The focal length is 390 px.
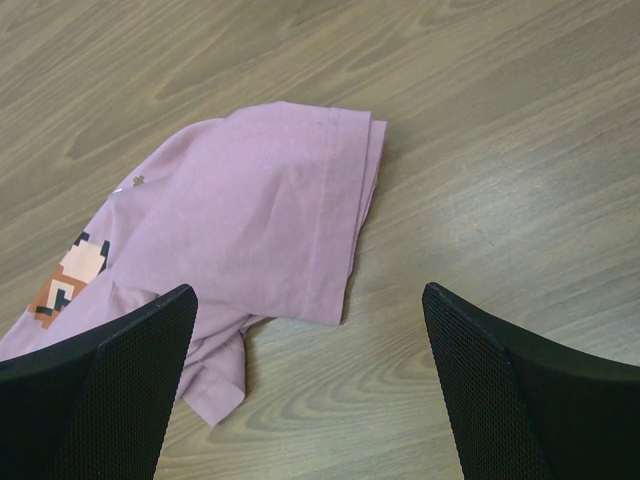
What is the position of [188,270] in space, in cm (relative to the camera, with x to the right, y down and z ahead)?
(-8.8, 1.9, 25.8)

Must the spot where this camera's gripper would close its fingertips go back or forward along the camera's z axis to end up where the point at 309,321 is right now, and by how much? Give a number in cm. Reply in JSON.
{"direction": "forward", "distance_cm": 12.1}

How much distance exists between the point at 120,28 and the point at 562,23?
362 millimetres

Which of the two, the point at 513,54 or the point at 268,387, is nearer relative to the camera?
the point at 513,54

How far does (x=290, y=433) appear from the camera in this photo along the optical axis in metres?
0.276

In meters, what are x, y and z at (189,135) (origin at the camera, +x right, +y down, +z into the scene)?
(-0.103, -0.082, 0.302)

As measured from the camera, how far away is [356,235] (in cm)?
26.7

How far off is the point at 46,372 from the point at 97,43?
1.304 ft

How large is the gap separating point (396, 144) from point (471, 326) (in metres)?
0.191

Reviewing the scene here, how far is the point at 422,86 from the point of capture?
0.268 metres

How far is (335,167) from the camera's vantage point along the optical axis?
0.252 m

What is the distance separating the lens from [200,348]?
0.270 meters

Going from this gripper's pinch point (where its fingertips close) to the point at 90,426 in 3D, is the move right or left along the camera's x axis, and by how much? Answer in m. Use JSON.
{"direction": "left", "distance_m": 0.044}

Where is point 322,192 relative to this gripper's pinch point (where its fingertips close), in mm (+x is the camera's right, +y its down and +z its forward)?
(6, -52, 107)

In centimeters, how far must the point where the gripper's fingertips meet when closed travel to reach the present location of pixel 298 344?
14.2

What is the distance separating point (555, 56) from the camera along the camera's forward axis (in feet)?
0.799

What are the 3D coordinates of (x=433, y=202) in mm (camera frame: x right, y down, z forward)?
(73, -26, 259)

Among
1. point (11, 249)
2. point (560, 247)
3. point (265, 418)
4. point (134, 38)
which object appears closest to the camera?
point (560, 247)

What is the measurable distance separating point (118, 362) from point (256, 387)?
20.8 cm

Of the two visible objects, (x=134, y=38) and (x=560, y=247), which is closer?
(x=560, y=247)

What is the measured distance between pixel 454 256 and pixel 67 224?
0.339 metres

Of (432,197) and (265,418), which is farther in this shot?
(265,418)

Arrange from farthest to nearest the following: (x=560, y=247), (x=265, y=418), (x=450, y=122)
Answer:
1. (x=265, y=418)
2. (x=450, y=122)
3. (x=560, y=247)

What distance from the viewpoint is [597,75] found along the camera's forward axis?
23.6 centimetres

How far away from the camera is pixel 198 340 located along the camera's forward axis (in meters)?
0.266

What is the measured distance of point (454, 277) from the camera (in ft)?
0.824

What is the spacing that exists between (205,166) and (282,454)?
0.208 metres
